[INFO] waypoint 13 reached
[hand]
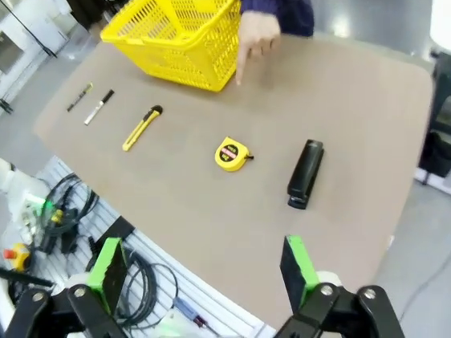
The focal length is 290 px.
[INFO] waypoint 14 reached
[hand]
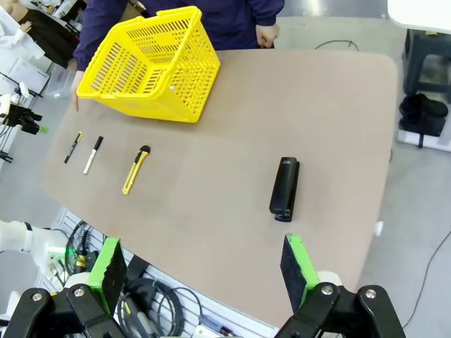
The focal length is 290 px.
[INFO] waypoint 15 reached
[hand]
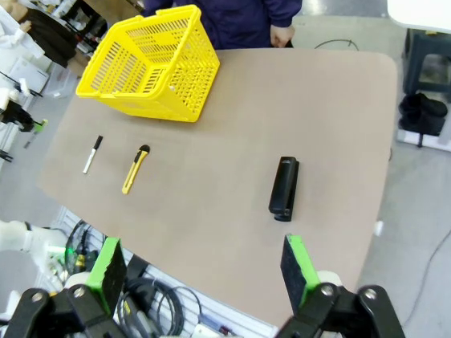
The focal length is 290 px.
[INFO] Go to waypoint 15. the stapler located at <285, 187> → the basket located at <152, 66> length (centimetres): 62
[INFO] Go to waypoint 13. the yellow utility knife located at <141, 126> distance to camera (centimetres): 72
